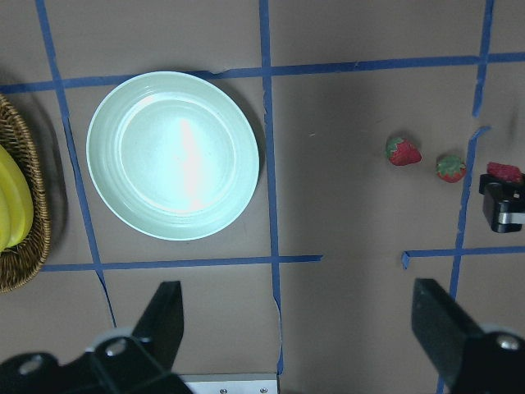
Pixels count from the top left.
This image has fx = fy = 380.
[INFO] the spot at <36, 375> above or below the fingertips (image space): Below.
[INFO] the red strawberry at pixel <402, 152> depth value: 43 centimetres.
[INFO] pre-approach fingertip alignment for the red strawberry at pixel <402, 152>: Right by 13 centimetres; up by 3 centimetres.
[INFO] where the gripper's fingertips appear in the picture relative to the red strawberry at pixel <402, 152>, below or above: Below.
